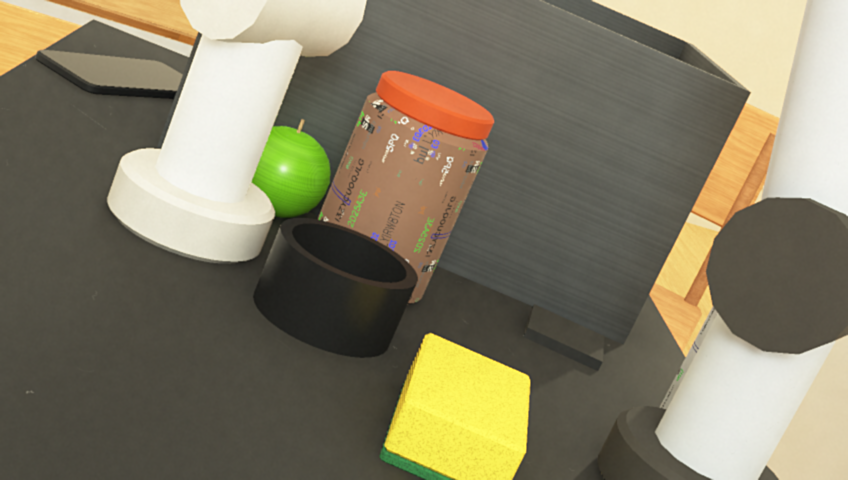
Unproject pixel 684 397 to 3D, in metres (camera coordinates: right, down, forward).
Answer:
(0.149, 0.090, 0.681)

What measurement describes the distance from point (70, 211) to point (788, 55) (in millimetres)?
5023

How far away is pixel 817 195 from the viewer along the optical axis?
2.066 feet

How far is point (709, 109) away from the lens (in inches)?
35.15

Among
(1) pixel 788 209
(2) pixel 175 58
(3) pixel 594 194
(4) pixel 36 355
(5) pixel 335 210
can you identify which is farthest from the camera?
(2) pixel 175 58

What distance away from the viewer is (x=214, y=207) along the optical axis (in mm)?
752

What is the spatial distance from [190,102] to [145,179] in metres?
0.056

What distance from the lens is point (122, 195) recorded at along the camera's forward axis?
0.755 m

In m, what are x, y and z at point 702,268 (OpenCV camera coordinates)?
(0.536, 0.055, 2.293)

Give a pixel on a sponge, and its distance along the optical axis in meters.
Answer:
(458, 416), 0.605 meters

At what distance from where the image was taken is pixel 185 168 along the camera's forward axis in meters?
0.755

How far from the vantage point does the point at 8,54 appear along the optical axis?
7.626 ft

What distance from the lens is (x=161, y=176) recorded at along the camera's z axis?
0.765 m

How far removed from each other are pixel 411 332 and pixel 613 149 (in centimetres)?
23.2

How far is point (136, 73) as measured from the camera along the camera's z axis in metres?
1.077

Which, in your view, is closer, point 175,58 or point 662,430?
point 662,430

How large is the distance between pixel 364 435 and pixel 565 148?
0.358m

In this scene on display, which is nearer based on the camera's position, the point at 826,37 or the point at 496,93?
the point at 826,37
